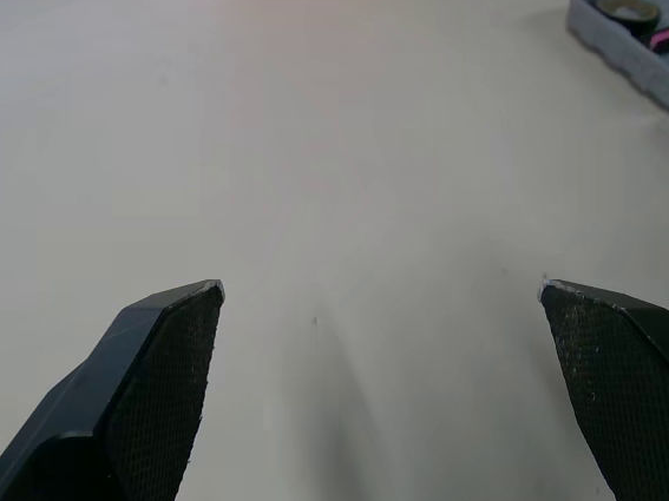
Q: What's the z-distance of the point at x=349, y=361 from the camera?
A: 16.9 cm
Q: Which is closer to the camera if you compare the point at x=366, y=492 and the point at x=145, y=482?
A: The point at x=145, y=482
Q: Let me check the distance from the point at x=349, y=361 to the point at x=366, y=492.
A: 4.5 cm
Q: Need depth of the point at x=343, y=350 from the camera.
A: 17.2 cm
